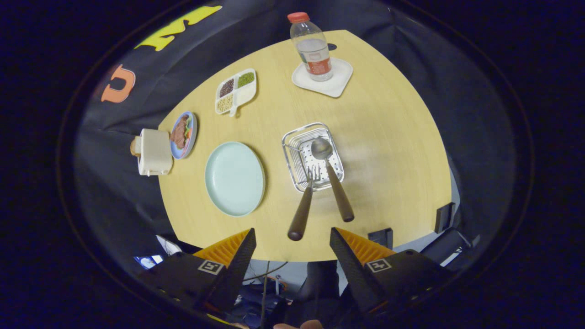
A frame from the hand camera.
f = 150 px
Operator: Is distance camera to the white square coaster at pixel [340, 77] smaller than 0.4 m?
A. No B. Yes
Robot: B
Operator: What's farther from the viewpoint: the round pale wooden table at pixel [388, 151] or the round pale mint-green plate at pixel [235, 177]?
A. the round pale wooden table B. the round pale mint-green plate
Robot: B
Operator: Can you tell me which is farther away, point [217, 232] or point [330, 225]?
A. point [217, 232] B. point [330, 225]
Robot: A
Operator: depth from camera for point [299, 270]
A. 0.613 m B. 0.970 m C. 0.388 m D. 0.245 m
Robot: B
